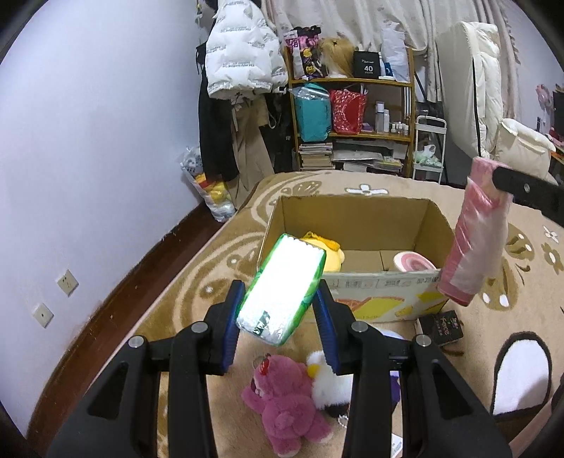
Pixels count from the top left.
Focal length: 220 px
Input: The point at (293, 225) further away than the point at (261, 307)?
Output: Yes
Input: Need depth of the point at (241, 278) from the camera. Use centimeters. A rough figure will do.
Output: About 35cm
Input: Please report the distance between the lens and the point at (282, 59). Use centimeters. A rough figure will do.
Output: About 85cm
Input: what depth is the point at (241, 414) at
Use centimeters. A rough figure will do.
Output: About 17cm
